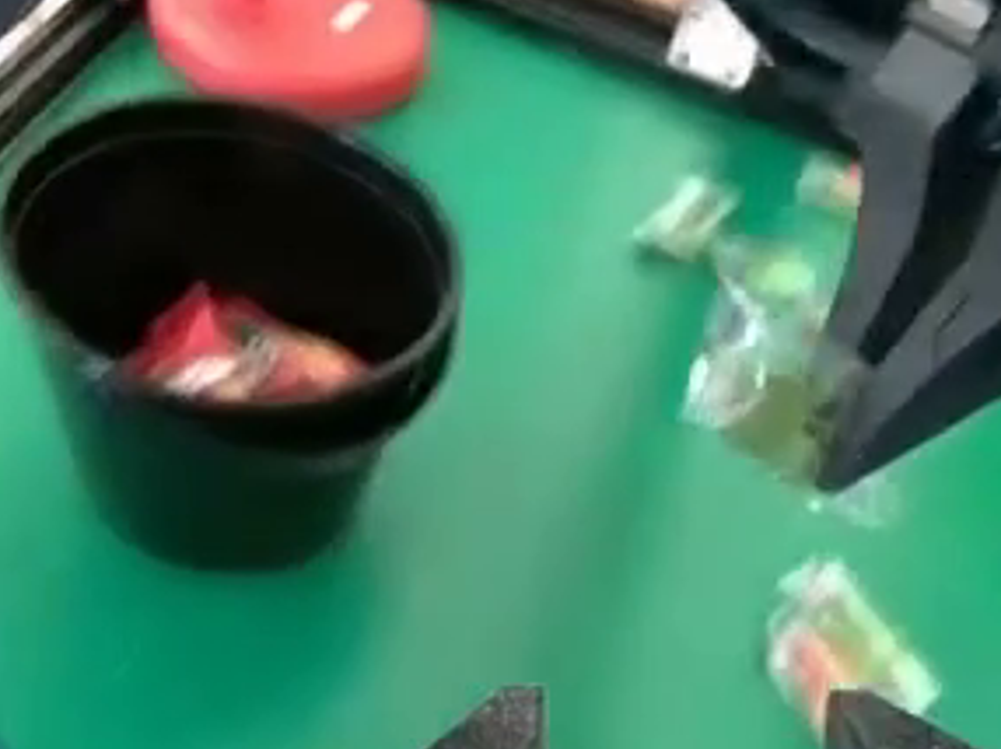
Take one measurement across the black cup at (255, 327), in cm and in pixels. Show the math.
Actual span ≈ 16.3 cm
Opposite edges: (167, 98), (335, 532)
Span in pixels = sqrt((335 - 167)^2 + (532 - 98)^2) = 465 px
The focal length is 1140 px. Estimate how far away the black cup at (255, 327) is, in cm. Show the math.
Distance from the camera = focal length * actual span / span in pixels = 1140 * 16.3 / 465 = 40.0 cm
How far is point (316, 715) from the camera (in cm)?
39.7
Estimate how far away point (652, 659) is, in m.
0.449
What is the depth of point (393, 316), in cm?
43.4
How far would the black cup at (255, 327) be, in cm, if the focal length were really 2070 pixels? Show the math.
Distance from the camera = focal length * actual span / span in pixels = 2070 * 16.3 / 465 = 72.6 cm
